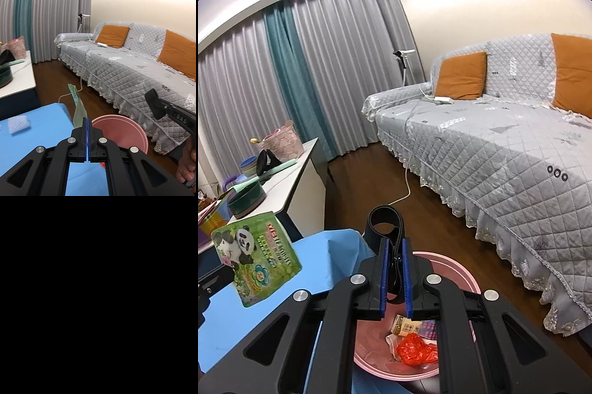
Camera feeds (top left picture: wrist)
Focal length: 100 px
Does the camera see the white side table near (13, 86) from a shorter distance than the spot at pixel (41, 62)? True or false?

true

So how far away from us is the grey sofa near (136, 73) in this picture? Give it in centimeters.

~55.5cm

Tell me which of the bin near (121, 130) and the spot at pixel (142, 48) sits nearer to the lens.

the bin near (121, 130)

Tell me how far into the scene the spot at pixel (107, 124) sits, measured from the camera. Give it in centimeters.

~43.8cm

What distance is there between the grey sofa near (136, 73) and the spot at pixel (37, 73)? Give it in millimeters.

~1455mm

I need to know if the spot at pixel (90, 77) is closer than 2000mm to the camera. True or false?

true

